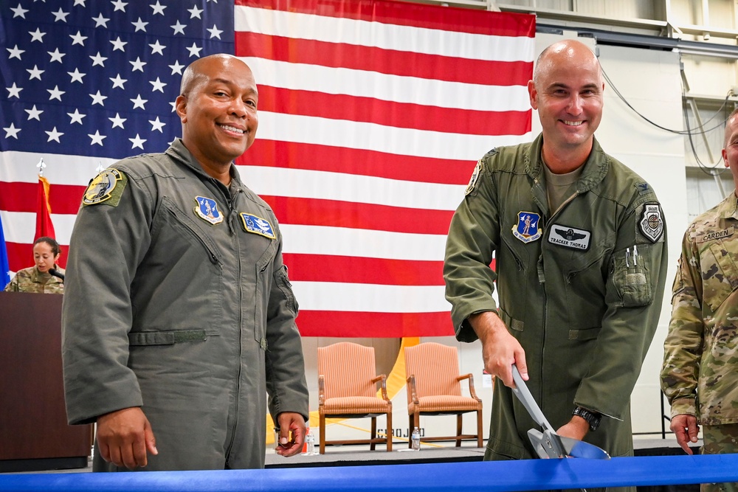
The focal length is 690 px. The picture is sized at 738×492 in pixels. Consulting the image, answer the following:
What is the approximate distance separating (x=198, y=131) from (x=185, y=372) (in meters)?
0.76

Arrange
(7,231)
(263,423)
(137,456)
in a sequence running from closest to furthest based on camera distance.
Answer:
1. (137,456)
2. (263,423)
3. (7,231)

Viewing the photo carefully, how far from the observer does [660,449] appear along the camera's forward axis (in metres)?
5.96

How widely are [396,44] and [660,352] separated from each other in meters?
5.35

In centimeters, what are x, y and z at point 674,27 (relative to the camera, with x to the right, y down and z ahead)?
(445, -318, 1004)

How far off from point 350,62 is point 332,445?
4308 mm

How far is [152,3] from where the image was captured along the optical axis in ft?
24.1

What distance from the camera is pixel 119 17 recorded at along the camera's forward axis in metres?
7.22

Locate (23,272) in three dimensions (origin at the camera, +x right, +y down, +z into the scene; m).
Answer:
(-3.13, 0.24, 6.27)

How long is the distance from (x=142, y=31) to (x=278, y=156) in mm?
1922

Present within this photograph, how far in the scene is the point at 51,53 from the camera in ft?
22.9

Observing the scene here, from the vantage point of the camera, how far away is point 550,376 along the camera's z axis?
1875 mm

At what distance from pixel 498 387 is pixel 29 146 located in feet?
20.5

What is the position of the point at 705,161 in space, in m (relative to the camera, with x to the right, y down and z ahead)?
(5.00, -1.25, 10.23)

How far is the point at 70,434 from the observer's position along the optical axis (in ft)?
17.1

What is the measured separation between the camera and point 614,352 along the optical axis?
1.75m

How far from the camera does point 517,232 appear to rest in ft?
6.42

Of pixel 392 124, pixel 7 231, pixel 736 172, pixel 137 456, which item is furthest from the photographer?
pixel 392 124

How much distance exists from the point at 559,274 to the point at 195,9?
6543 millimetres

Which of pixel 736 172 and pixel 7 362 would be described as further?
pixel 7 362

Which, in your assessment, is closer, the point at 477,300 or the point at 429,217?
the point at 477,300

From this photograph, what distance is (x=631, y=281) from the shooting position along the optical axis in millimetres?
1783

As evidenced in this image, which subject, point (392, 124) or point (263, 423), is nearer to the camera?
point (263, 423)
